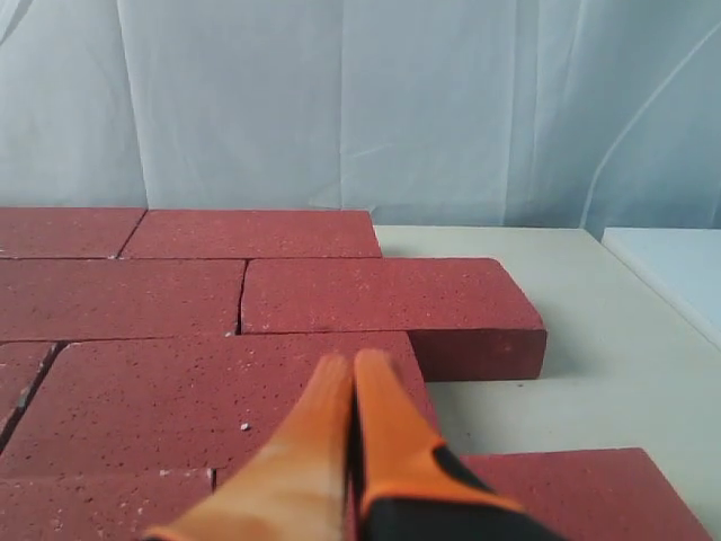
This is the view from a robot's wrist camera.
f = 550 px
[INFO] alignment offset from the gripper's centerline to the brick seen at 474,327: 9.1 cm right, 13.1 cm down
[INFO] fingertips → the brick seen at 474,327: 31.3 cm
